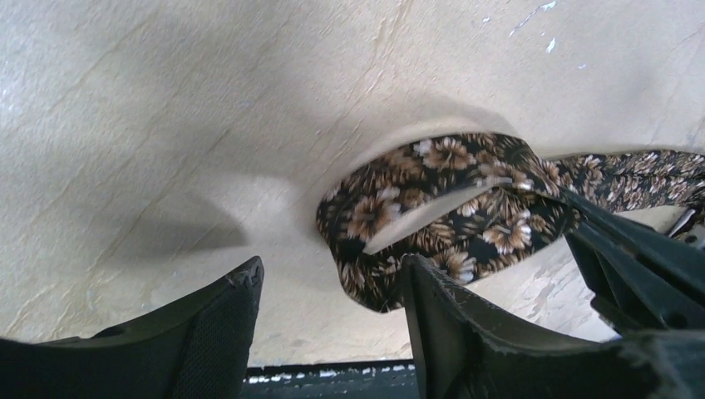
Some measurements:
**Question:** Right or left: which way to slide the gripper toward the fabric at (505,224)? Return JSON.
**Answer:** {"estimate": "right"}

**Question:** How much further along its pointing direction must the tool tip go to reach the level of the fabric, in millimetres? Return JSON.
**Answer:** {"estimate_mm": 29}

